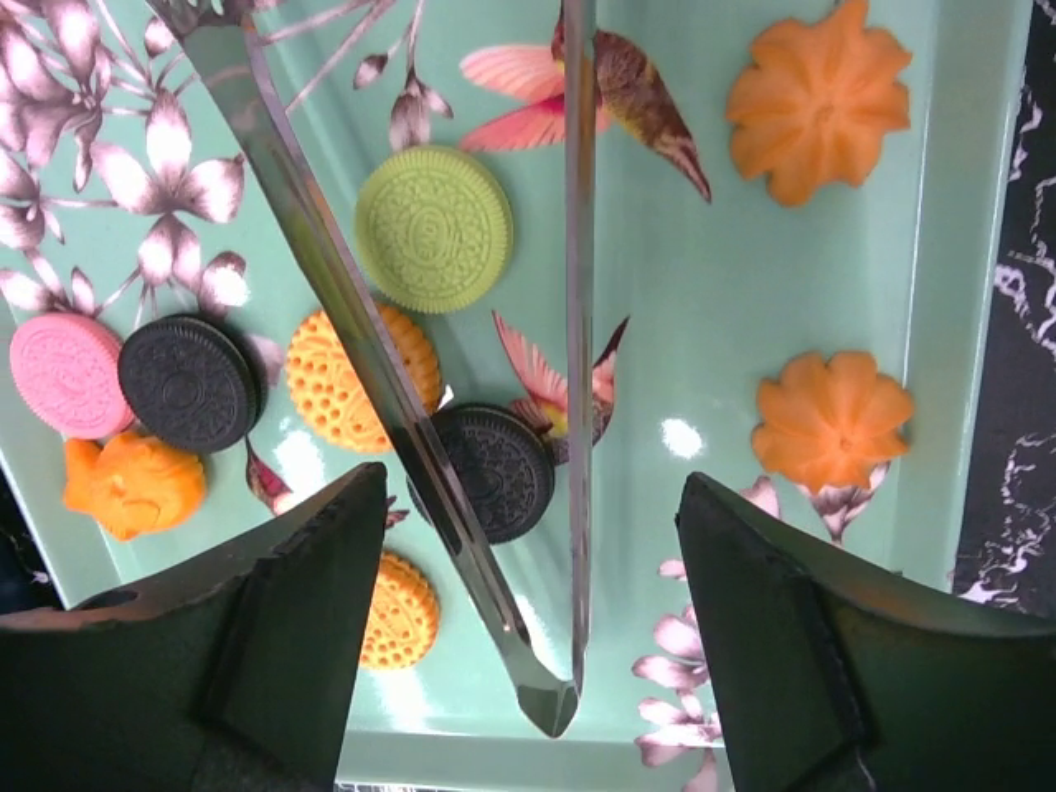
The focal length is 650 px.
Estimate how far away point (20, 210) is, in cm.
20.3
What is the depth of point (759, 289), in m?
0.176
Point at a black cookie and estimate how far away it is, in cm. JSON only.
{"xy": [504, 466], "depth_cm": 19.3}
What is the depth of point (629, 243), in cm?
17.6
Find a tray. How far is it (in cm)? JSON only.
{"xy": [735, 284], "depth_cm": 17.6}
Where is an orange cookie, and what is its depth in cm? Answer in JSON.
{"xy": [405, 609], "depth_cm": 22.2}
